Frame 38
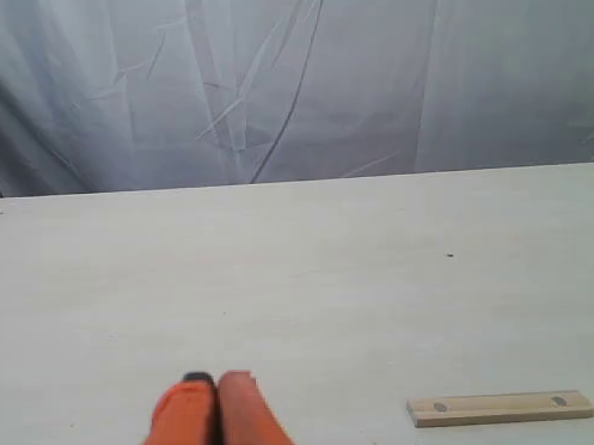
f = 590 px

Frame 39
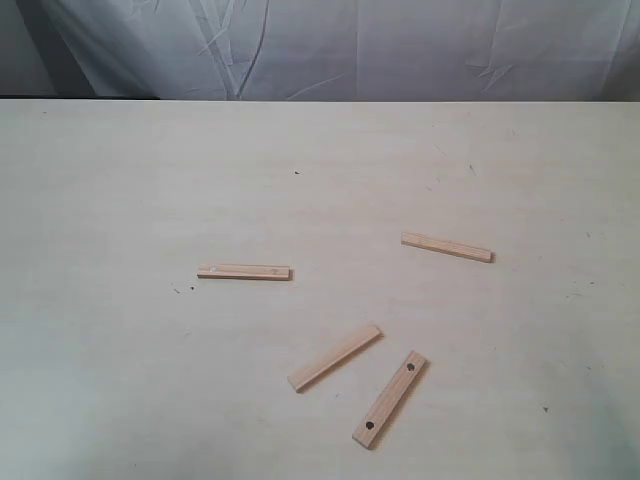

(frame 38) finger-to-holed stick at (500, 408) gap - 31.4 centimeters
